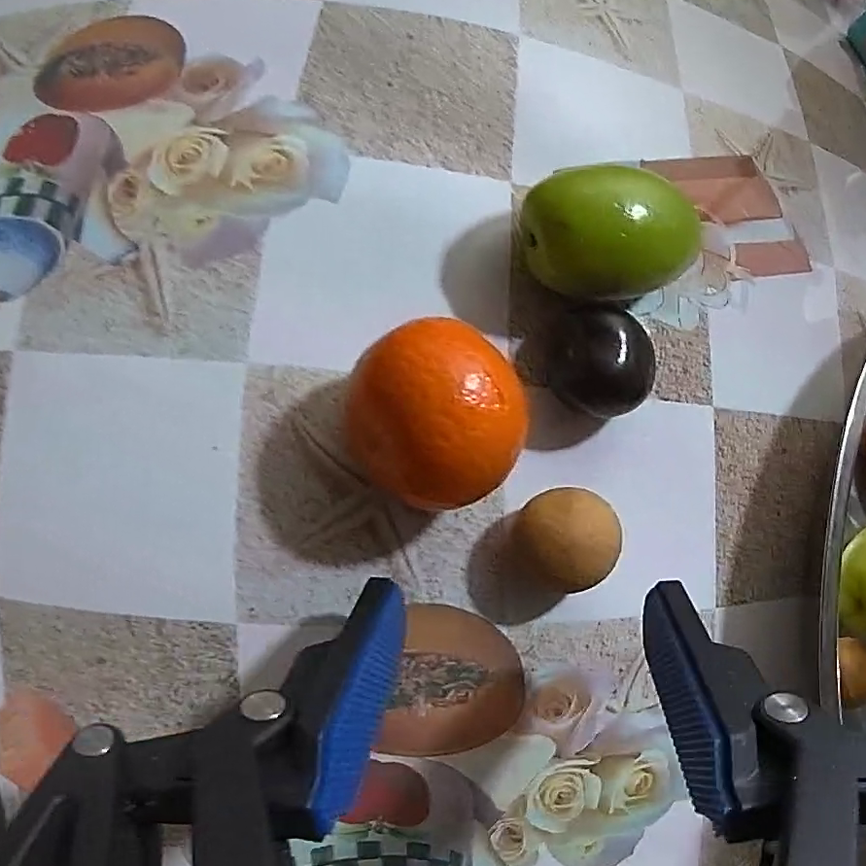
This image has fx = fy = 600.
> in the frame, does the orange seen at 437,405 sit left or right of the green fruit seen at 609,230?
left
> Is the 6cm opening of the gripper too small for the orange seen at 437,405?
No
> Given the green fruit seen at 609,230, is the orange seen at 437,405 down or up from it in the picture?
down
